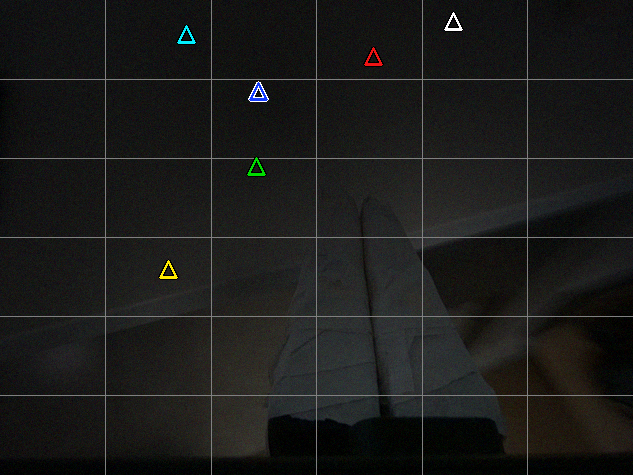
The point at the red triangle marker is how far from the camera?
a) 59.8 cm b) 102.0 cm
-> a
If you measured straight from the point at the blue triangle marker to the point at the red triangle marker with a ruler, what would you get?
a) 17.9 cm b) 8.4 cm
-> a
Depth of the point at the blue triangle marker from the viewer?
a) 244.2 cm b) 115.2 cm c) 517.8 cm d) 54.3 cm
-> d
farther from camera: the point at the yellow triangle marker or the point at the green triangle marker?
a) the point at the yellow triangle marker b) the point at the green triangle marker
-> b
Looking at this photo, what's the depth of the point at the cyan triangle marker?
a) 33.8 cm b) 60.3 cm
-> b
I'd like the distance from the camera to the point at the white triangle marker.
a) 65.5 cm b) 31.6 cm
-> a
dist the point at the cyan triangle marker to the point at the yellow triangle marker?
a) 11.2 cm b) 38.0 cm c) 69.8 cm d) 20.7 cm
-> b
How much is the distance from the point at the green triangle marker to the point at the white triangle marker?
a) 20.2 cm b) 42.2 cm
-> b
